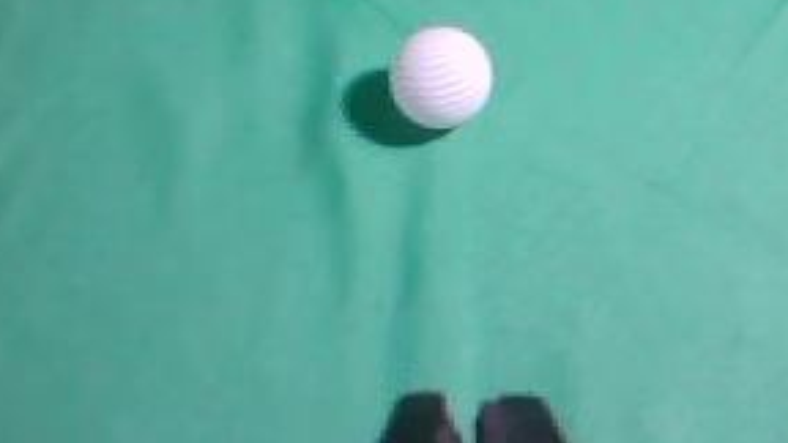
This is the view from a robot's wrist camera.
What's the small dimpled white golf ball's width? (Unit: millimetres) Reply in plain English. About 39 millimetres across.
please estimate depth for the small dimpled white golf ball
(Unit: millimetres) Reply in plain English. That's 527 millimetres.
